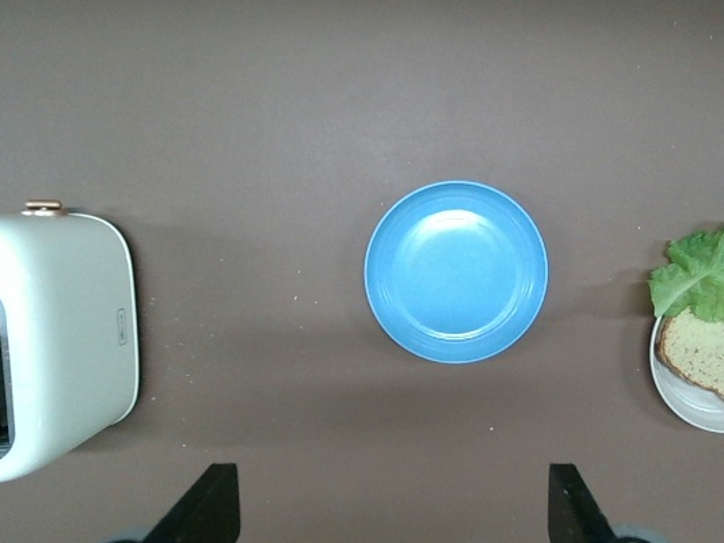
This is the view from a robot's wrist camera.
Along its own axes, the gripper should go toward the blue plate seen at 456,262 by 0.040 m right and 0.039 m up.
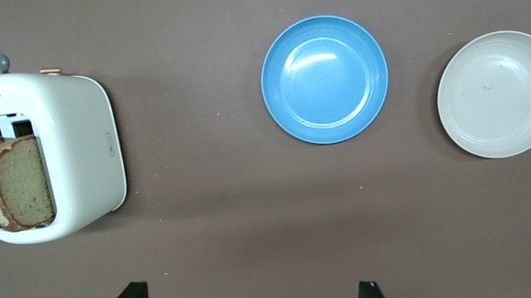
Along its own axes, the gripper should go toward the toaster seen at 57,106 by 0.273 m left and 0.098 m up.
